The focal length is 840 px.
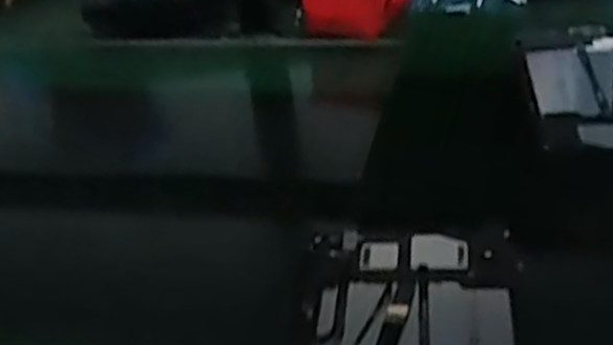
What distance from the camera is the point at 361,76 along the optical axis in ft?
3.514

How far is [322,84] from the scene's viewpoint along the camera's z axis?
109.0cm

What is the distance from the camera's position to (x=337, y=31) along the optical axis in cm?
103.5

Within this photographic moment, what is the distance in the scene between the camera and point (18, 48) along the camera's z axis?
1.302 m

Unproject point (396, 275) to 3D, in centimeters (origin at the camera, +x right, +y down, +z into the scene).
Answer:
(6.6, 7.5, 61.1)

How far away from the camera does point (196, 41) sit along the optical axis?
1083 millimetres

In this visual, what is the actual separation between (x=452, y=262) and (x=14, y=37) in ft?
2.992

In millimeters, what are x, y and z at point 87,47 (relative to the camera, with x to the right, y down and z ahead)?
(-342, -195, 1348)

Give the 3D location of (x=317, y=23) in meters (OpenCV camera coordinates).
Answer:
(0.014, -0.181, 1.034)

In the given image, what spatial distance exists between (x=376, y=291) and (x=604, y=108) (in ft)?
0.985

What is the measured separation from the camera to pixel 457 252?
0.621 m

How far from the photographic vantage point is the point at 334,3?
1.011 metres

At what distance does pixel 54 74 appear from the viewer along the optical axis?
4.385 ft

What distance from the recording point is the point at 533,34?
87.0 cm

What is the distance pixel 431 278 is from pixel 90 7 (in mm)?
702

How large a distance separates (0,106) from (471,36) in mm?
777
